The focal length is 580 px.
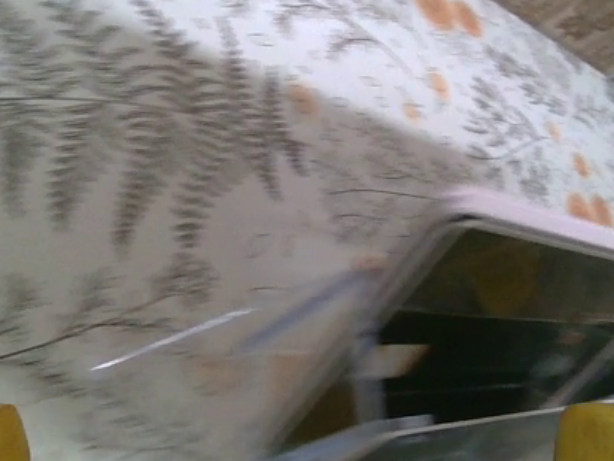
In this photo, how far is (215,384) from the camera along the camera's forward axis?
6.88 inches

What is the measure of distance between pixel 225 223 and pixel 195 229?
0.041 feet

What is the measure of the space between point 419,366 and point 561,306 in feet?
0.104

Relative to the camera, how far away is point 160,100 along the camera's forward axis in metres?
0.195

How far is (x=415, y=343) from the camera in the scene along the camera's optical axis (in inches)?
3.58

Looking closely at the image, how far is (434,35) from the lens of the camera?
1.138 feet

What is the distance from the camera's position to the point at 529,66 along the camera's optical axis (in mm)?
434

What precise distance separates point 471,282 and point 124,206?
0.119 metres

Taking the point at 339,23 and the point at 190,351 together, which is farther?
the point at 339,23

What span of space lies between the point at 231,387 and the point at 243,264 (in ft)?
0.133

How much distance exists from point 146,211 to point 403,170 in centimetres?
13.9

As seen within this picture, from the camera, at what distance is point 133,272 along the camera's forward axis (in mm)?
169

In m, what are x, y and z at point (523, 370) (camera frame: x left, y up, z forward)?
(-0.045, -0.029, 0.122)

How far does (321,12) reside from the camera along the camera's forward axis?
276 mm

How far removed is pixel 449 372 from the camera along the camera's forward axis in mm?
104

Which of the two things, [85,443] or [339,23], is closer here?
[85,443]

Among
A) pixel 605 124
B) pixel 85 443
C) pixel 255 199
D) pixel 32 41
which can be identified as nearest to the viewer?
pixel 85 443

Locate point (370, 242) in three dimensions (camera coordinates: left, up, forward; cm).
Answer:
(-2.6, -0.5, 24.3)

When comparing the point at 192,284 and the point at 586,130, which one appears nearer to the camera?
the point at 192,284

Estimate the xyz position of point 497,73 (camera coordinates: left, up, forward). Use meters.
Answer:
(-0.128, 0.105, 0.388)

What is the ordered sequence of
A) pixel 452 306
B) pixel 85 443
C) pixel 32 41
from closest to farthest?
pixel 452 306 < pixel 85 443 < pixel 32 41

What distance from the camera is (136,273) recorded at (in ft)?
0.554

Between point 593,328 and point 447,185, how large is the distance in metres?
0.180
